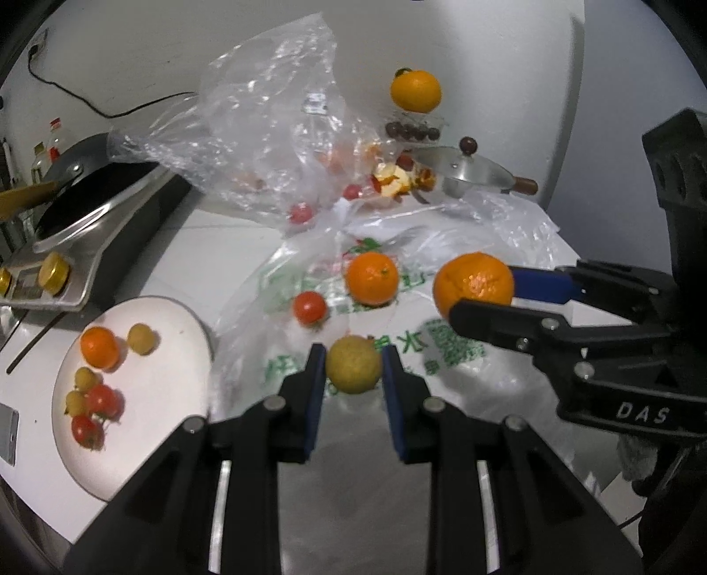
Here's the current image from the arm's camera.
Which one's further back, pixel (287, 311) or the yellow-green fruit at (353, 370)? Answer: pixel (287, 311)
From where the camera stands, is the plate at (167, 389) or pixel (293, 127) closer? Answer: plate at (167, 389)
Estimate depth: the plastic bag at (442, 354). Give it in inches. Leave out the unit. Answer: 8.0
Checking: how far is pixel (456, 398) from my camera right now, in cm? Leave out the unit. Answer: 17.4
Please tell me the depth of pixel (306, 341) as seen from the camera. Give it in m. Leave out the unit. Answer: 0.207
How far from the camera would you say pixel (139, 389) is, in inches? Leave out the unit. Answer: 6.0
